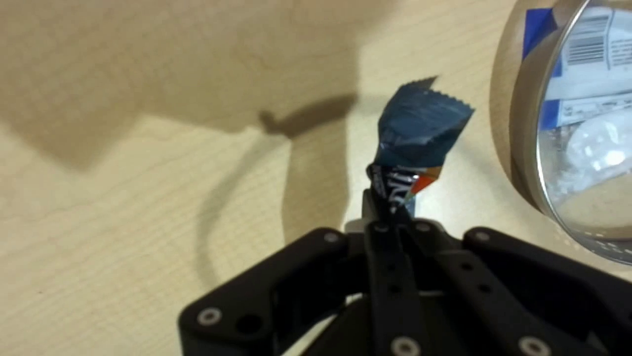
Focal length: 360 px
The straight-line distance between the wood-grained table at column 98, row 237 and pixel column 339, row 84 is 17.7 centimetres.
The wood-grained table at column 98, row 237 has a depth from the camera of 22.7 centimetres.
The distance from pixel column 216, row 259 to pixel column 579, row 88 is 24.5 centimetres.
